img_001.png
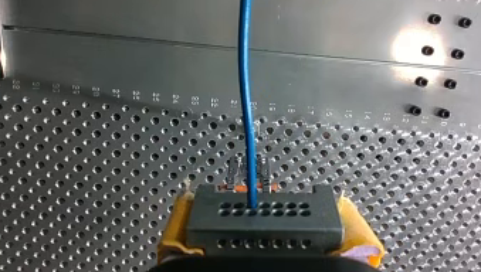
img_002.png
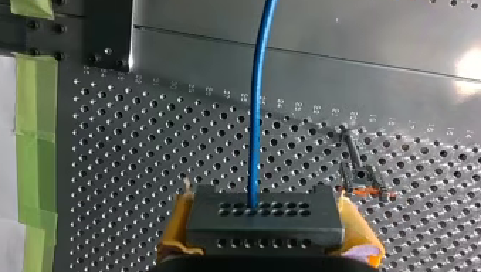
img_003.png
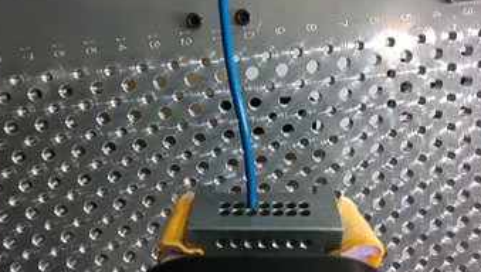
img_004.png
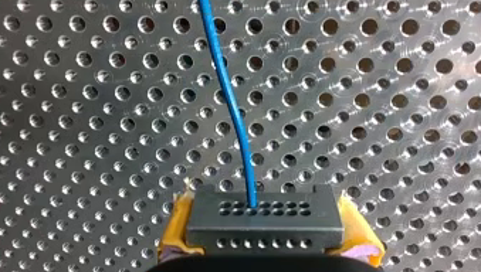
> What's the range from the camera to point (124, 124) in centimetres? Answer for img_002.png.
It's roughly 49.8 cm from the lens.
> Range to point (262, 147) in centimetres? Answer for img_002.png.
It's 48.3 cm away.
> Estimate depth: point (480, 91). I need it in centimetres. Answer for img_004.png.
That's 22.5 cm.
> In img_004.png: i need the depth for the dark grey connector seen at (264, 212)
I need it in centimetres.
It's 11.5 cm away.
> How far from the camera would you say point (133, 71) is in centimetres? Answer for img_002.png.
It's about 48.0 cm away.
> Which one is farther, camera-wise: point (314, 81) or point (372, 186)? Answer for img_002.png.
That would be point (314, 81).
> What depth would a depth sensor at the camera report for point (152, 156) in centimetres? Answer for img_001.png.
Somewhere near 46.2 cm.
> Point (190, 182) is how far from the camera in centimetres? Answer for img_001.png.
Its depth is about 46.2 cm.
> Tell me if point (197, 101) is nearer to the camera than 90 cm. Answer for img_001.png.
Yes.
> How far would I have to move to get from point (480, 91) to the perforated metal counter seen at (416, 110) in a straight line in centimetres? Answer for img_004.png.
Around 3.3 cm.
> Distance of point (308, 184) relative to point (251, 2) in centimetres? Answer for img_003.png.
Roughly 12.7 cm in a straight line.
